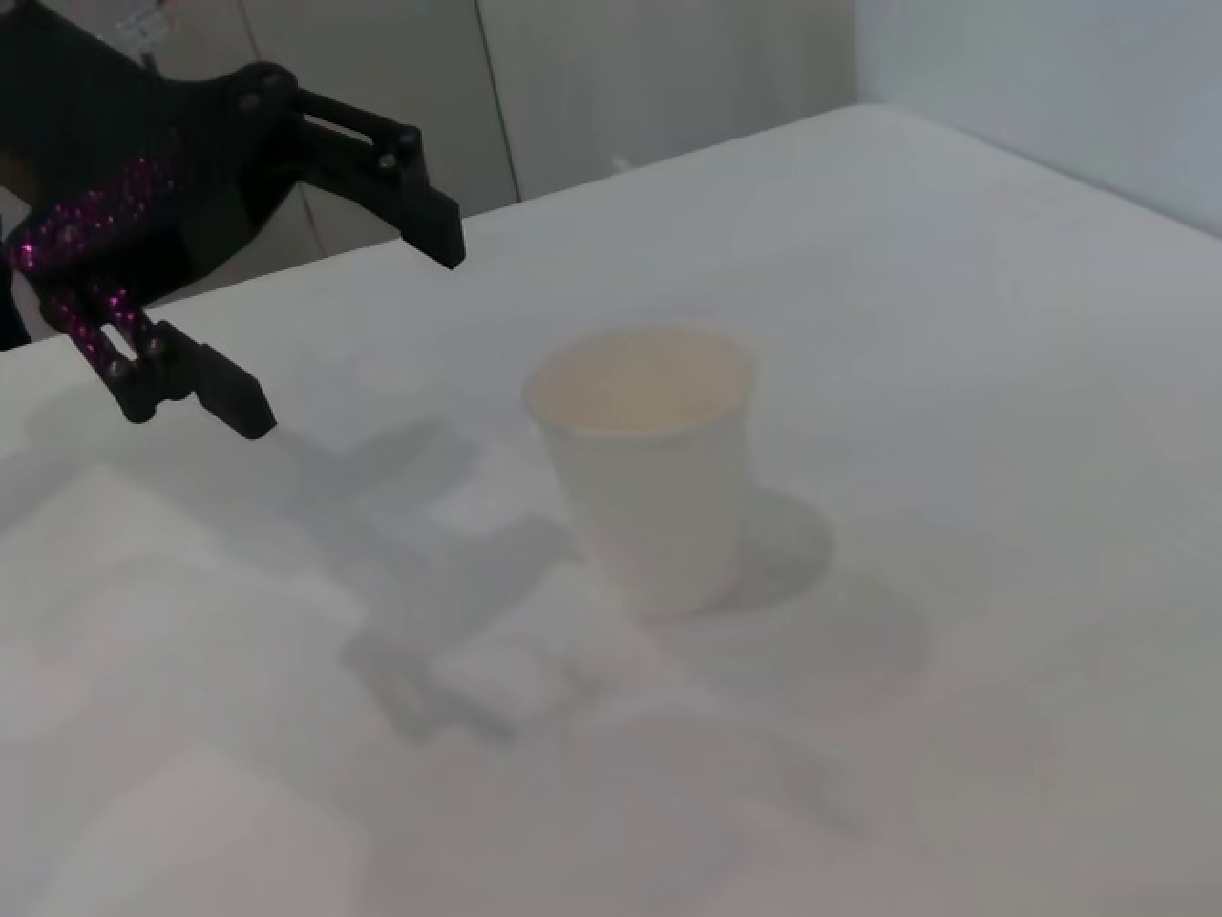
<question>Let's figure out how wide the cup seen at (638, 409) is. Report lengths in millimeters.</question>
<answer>63</answer>
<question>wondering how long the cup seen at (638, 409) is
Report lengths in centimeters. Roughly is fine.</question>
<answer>10</answer>
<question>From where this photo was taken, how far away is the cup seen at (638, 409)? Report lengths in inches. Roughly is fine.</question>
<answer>15</answer>
